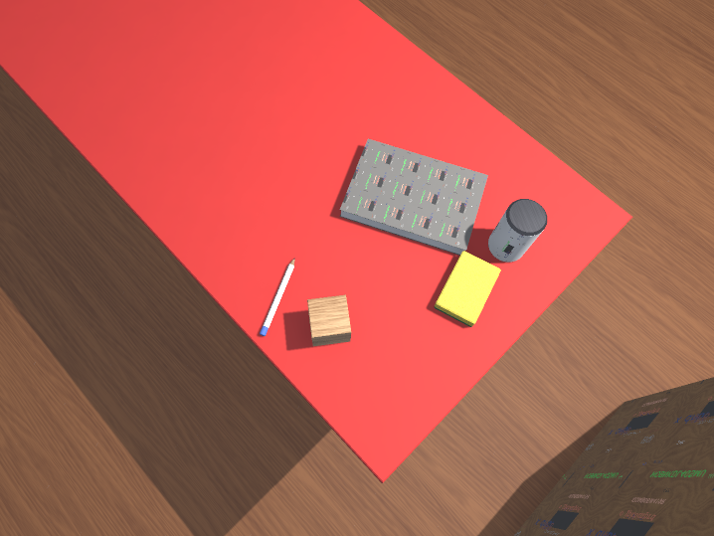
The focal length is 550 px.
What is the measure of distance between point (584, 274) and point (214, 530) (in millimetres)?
1264

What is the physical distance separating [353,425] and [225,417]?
735mm

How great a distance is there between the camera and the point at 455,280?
3.106 feet

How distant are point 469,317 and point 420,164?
0.299 metres

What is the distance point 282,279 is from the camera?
95.5 cm

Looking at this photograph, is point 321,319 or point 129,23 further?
point 129,23

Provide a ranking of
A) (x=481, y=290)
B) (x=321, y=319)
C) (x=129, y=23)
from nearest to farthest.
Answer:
1. (x=321, y=319)
2. (x=481, y=290)
3. (x=129, y=23)

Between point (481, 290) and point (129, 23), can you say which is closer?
point (481, 290)

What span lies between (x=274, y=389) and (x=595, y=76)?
1.534m

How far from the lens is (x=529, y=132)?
6.138 ft

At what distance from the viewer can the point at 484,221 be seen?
101.8cm

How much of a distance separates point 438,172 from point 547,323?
81.1 centimetres

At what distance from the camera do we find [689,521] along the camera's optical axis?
33.16 inches

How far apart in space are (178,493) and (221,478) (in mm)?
113

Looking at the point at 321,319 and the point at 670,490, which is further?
the point at 670,490

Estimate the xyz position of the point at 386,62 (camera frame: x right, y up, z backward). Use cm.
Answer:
(6.1, 42.6, -114.2)

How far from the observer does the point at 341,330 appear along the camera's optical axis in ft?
2.857

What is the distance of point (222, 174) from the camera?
1.035 meters

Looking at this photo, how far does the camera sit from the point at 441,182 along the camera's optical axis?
101.2cm

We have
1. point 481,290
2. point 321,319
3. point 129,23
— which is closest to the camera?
point 321,319

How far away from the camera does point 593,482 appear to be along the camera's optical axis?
1.275m

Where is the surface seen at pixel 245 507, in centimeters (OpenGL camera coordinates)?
(-28.8, -61.6, -142.8)

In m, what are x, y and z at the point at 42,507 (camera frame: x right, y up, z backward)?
(-0.804, -0.613, -1.410)
